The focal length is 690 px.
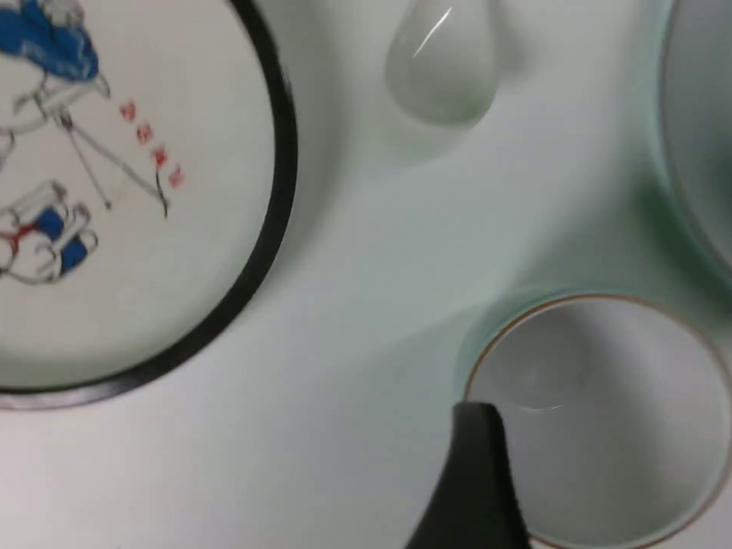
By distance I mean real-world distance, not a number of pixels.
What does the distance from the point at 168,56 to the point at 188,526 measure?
0.554 ft

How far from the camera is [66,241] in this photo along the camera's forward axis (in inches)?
9.59

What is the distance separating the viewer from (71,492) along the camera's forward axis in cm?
26.1

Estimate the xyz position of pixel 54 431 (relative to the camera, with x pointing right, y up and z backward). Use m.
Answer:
(-0.114, -0.058, -0.258)

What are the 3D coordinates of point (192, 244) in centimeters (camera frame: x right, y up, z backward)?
(-6.0, 1.0, -24.1)

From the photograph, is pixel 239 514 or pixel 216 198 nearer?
pixel 216 198

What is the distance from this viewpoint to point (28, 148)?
0.241 metres

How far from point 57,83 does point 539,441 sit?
210mm

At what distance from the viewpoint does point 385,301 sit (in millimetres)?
248

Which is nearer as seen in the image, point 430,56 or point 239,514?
point 430,56

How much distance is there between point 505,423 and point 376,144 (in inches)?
4.41

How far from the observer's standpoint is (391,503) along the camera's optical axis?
25.7 cm

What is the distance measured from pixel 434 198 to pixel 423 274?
0.089 ft

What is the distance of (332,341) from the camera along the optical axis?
25.1 centimetres

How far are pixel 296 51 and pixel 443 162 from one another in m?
0.064

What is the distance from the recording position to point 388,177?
244 mm

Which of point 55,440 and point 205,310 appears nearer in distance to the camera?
point 205,310

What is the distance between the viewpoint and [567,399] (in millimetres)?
250

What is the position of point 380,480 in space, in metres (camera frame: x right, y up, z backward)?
(0.005, -0.077, -0.256)

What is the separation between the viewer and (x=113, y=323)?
0.807 feet

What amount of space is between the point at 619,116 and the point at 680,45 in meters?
0.029
